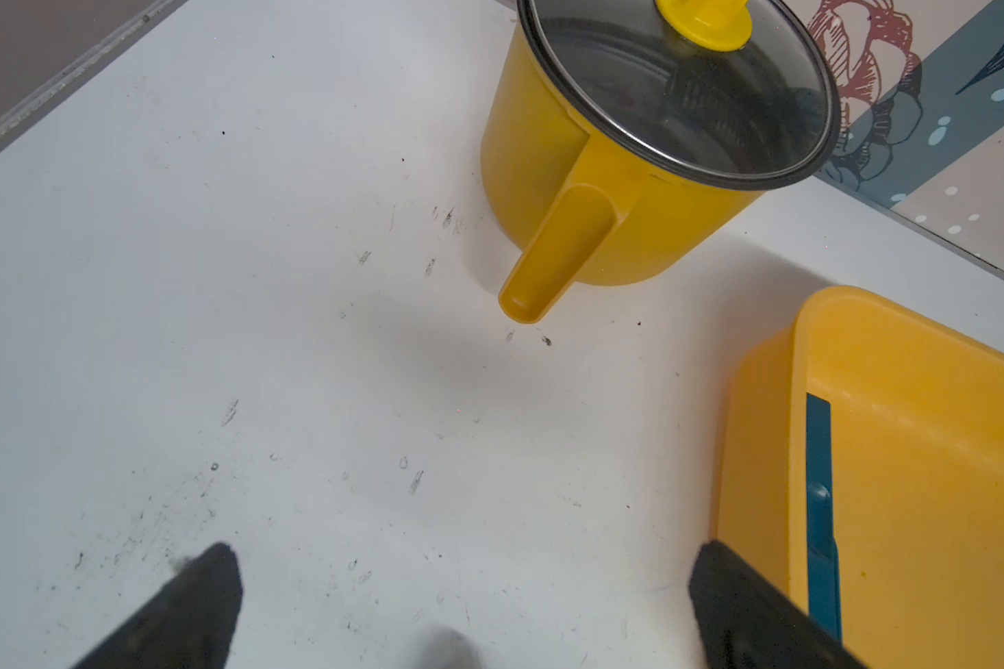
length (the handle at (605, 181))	96 millimeters
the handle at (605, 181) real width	26 millimeters
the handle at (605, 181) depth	187 millimeters
